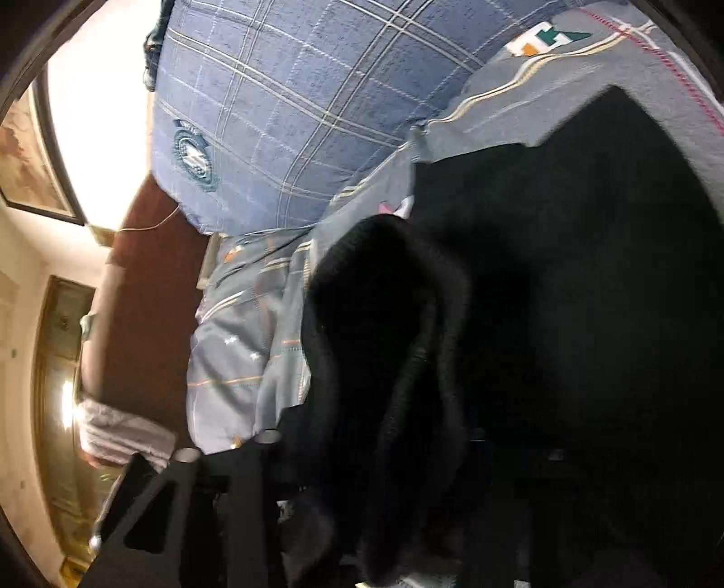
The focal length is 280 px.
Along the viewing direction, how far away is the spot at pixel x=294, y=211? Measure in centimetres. 46.0 centimetres.
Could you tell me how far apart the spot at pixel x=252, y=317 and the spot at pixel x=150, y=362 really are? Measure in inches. It comes to 14.8 inches.
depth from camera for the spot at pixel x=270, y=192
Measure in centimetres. Looks like 42.5 centimetres.
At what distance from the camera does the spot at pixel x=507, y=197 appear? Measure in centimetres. It's roughly 9.9 centimetres from the lens.
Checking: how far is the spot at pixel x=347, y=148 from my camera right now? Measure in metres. 0.323 metres.
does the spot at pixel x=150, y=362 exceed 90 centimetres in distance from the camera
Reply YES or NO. NO.
